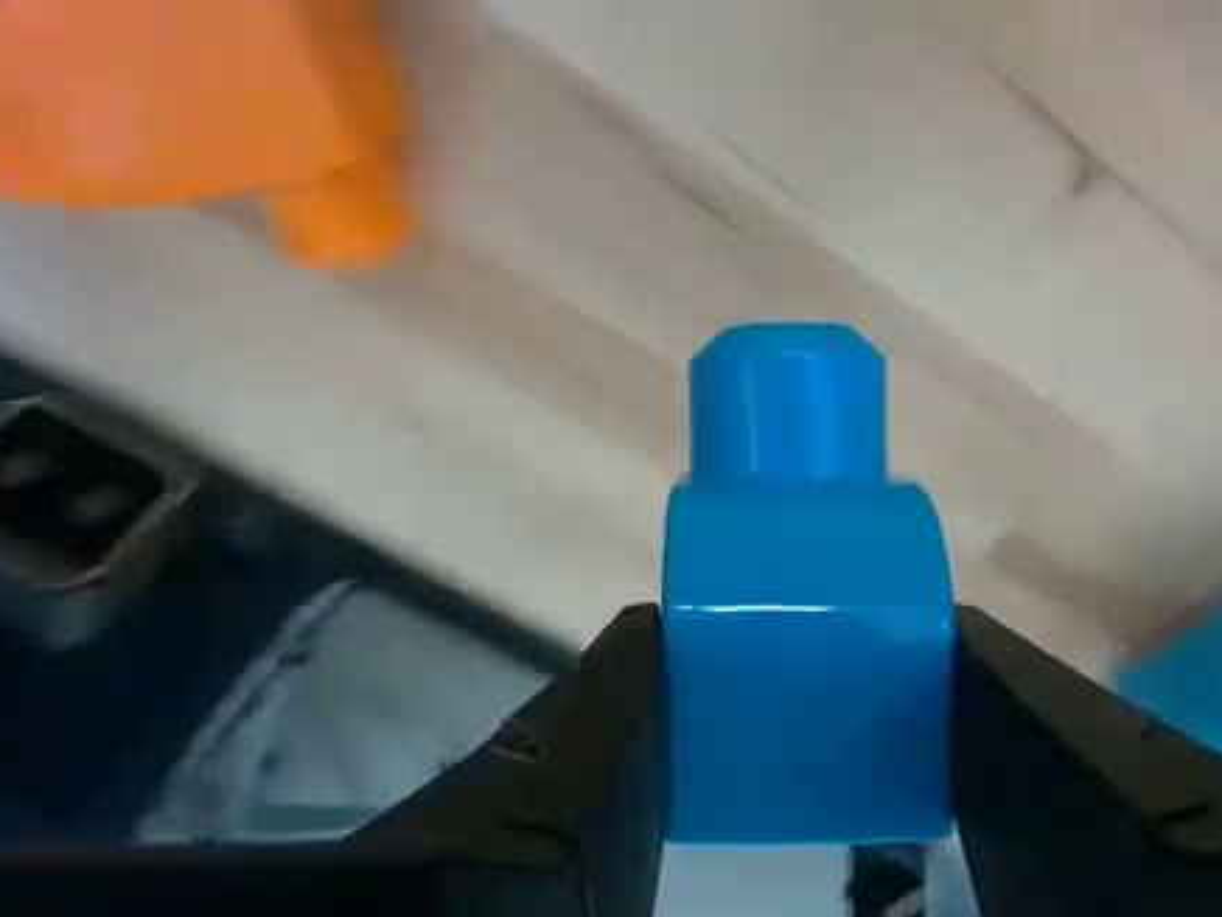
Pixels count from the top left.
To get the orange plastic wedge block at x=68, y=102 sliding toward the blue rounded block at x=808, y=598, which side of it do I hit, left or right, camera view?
left
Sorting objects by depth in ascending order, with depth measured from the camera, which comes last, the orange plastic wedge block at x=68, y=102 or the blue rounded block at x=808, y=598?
the orange plastic wedge block
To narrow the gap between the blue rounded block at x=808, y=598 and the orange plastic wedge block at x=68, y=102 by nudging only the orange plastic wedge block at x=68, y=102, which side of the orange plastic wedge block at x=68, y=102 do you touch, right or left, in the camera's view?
left
